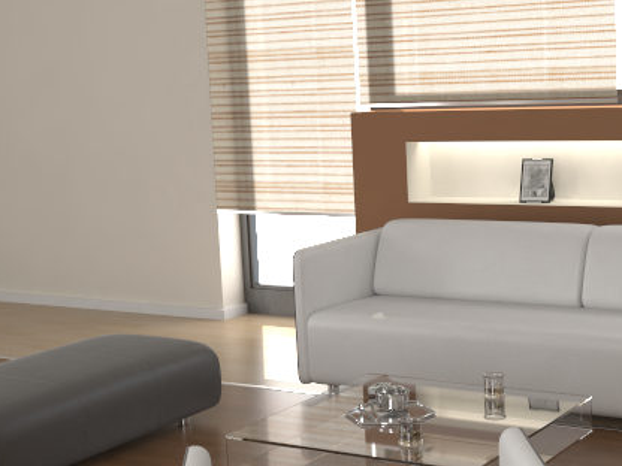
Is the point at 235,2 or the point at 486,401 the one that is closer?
the point at 486,401

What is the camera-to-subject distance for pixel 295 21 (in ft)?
23.6

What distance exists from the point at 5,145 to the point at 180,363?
12.0ft

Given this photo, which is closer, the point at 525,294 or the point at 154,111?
the point at 525,294

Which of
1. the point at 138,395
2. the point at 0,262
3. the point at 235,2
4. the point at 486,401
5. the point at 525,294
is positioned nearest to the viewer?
the point at 486,401

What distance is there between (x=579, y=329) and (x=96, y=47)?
3.97 meters

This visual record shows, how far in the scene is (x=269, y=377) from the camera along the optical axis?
6.32 meters

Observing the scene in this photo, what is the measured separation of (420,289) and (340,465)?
2.17 metres

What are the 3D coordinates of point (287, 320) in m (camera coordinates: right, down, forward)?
(-0.13, 0.50, 7.66)

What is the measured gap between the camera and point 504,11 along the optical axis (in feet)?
21.4

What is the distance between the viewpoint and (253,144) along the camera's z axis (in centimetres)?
747

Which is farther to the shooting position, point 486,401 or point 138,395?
point 138,395

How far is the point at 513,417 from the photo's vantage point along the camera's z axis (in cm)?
435

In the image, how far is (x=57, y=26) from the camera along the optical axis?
8194 mm

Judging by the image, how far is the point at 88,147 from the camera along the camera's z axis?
8190 millimetres

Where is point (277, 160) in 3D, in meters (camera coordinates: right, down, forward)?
(-0.19, -0.40, 7.39)

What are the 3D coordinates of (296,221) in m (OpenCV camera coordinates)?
(-0.08, -0.07, 7.71)

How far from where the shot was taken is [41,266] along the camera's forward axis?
28.1 ft

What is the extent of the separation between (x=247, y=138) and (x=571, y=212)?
2.01 m

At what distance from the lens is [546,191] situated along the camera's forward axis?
654cm

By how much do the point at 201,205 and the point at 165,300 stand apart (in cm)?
67

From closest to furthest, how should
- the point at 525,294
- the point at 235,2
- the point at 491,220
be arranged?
the point at 525,294 → the point at 491,220 → the point at 235,2

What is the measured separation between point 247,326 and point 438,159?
1.49 metres
